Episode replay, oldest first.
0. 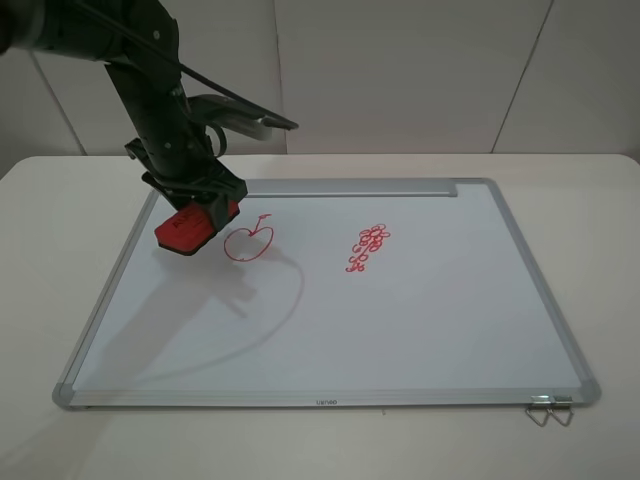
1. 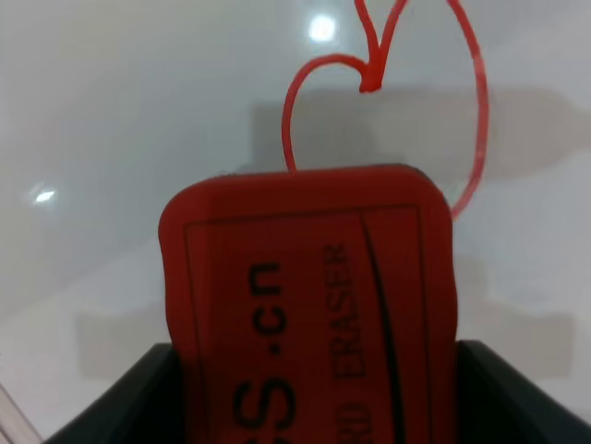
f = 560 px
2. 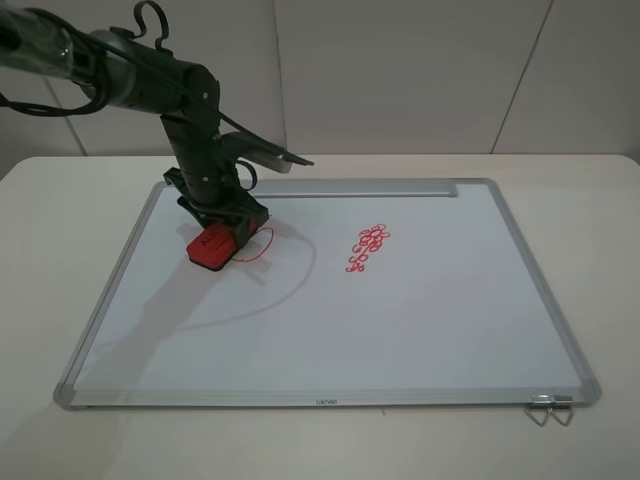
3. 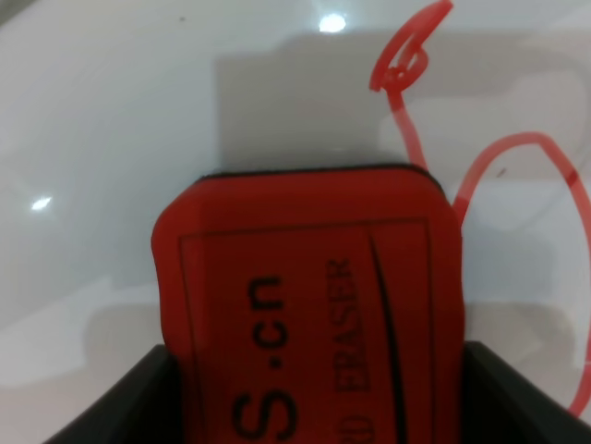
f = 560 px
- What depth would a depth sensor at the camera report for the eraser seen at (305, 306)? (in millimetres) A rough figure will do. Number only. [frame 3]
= 99
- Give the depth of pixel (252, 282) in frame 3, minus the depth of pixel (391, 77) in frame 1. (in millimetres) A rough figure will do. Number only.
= -76
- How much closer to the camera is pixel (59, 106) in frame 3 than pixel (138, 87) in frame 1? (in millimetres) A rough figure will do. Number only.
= 72
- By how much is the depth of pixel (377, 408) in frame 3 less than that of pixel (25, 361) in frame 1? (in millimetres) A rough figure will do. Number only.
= 102
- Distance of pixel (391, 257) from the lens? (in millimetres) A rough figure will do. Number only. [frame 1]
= 99
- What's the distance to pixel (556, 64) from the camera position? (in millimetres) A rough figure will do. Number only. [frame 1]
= 173
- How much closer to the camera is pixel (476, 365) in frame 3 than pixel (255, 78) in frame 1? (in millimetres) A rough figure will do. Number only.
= 78
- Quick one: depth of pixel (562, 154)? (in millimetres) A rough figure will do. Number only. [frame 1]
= 180
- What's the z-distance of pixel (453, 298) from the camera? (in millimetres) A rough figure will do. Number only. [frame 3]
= 101
